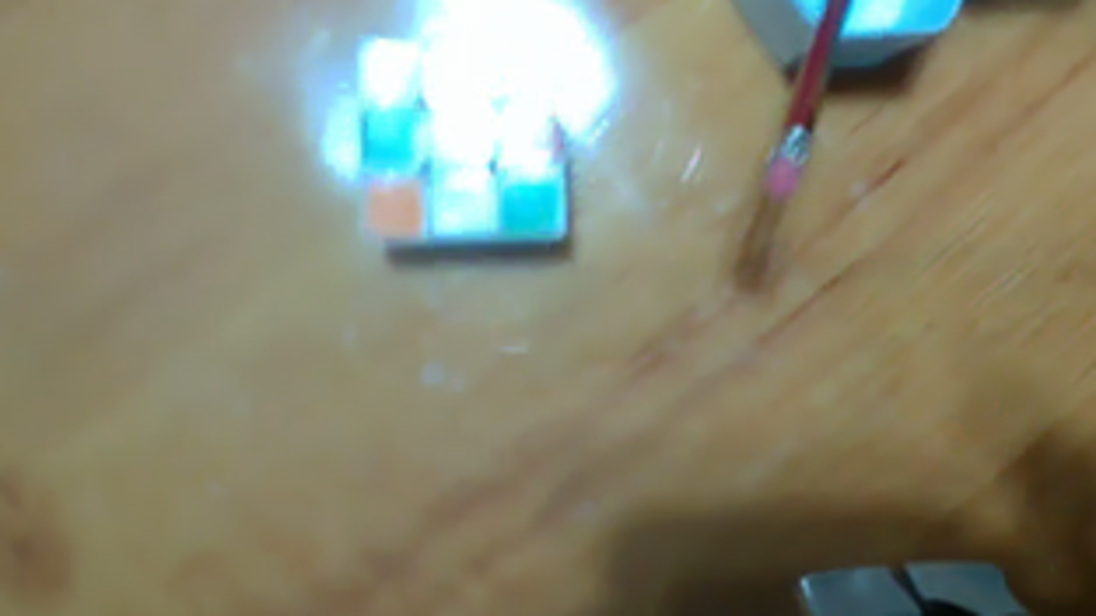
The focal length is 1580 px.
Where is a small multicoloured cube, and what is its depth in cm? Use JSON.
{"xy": [467, 166], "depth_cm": 42.3}
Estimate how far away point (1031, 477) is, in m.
0.49
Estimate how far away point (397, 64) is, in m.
0.42
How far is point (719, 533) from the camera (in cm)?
48.4
